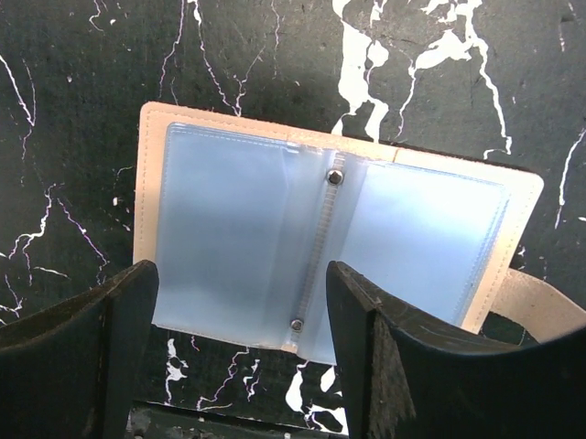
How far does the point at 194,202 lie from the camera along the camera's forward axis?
0.164 metres

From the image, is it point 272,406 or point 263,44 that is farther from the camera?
point 272,406

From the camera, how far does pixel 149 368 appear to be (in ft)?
0.659

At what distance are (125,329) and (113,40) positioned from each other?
11.0 cm

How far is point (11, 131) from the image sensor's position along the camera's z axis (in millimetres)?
160

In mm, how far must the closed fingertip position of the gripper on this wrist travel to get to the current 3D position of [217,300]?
41

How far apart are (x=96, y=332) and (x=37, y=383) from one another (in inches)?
0.98

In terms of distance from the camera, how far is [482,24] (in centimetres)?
14.6

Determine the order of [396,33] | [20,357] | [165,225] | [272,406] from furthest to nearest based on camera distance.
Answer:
[272,406] → [165,225] → [396,33] → [20,357]

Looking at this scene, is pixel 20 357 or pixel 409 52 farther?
pixel 409 52

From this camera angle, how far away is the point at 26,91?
6.09 inches

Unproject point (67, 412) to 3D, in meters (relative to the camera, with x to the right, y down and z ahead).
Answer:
(-0.045, 0.039, 0.075)

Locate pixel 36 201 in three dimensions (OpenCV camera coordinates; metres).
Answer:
(-0.117, -0.008, 0.171)

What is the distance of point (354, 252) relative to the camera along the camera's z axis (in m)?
0.172

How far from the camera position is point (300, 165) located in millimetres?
160

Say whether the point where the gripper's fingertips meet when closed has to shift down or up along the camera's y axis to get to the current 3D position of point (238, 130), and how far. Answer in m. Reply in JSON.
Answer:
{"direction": "up", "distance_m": 0.054}

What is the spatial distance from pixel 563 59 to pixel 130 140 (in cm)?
16.6

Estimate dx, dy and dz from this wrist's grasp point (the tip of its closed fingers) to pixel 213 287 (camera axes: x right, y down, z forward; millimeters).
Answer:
(-16, 12, 31)

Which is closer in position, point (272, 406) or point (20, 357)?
point (20, 357)

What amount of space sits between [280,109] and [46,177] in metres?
0.108

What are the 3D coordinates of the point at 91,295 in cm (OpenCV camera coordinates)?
(-5.4, 2.1, 10.2)

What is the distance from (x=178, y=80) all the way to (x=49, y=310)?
10.0 centimetres

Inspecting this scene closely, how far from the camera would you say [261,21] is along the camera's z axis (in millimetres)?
146

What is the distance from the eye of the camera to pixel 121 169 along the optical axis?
0.542 ft

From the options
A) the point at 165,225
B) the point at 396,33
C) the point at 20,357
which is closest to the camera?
the point at 20,357

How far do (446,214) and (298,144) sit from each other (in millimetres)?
65

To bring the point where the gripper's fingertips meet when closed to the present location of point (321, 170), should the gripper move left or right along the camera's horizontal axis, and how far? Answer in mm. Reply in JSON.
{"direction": "right", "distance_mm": 32}
